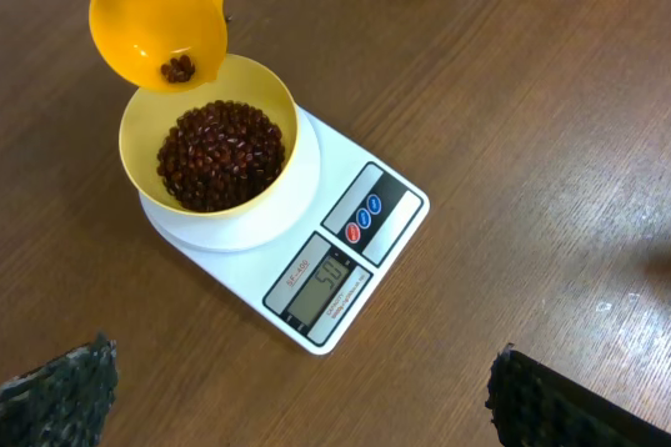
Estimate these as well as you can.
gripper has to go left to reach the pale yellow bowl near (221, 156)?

yes

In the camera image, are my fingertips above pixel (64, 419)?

yes

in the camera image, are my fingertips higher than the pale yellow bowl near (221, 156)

no

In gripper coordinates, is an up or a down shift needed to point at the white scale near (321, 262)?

down

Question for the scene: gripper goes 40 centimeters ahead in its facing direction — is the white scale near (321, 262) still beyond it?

no

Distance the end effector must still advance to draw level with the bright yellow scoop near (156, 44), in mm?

175 millimeters

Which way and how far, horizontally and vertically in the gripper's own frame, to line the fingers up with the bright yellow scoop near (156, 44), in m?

left: 0.085 meters, up: 0.064 meters

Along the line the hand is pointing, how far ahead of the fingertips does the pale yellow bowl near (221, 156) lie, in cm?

22.0 centimeters

